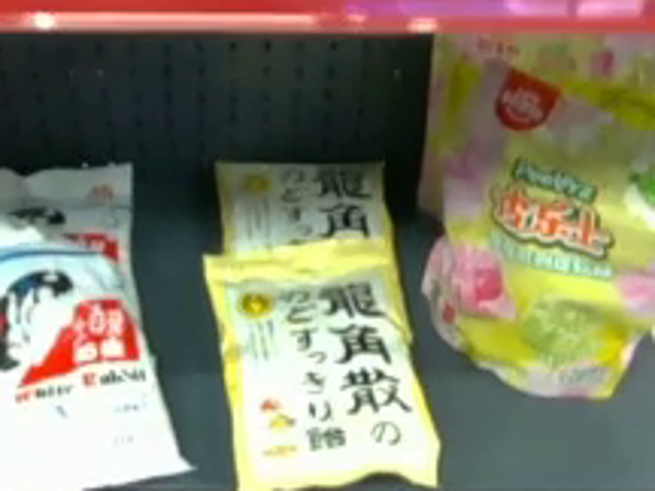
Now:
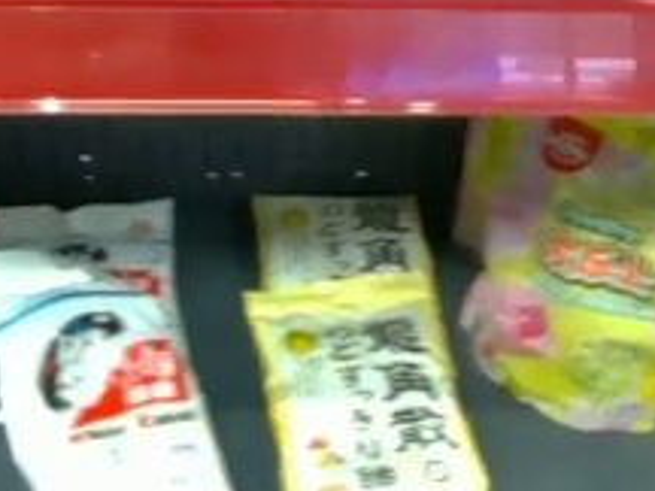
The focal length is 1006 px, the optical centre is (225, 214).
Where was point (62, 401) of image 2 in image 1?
[9, 360]
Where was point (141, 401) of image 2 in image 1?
[88, 359]
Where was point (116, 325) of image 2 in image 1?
[66, 284]
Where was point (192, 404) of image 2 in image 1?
[141, 364]
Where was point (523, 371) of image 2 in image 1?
[480, 335]
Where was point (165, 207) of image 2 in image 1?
[126, 173]
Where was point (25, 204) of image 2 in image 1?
out of view
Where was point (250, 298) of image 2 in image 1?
[208, 262]
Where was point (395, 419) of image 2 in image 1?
[348, 382]
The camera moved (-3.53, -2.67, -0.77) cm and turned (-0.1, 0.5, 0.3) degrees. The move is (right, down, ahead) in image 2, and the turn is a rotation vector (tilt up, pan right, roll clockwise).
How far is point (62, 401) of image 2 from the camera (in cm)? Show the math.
In image 1: (9, 360)
Lens distortion: small
Without the rotation = (9, 360) rotated by (0.1, -0.5, -0.3) degrees = (1, 360)
Parallax in x = 1 - 62 = -61 px
Pixels from centre = 1 - 225 = -224 px
Depth = (focal length * move right - pixels from centre * move ahead) / parallax = (1006 * (-3.53) - (-224) * (-0.77)) / (-61) = (-3551.18 - 172.48) / (-61) = -3723.66 / (-61) = 61.0 cm
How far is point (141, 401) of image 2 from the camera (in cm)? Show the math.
In image 1: (88, 359)
Lens distortion: small
Without the rotation = (88, 359) rotated by (0.1, -0.5, -0.3) degrees = (80, 358)
Parallax in x = 80 - 141 = -61 px
Pixels from centre = 80 - 225 = -145 px
Depth = (focal length * move right - pixels from centre * move ahead) / parallax = (1006 * (-3.53) - (-145) * (-0.77)) / (-61) = (-3551.18 - 111.65) / (-61) = -3662.83 / (-61) = 60.0 cm
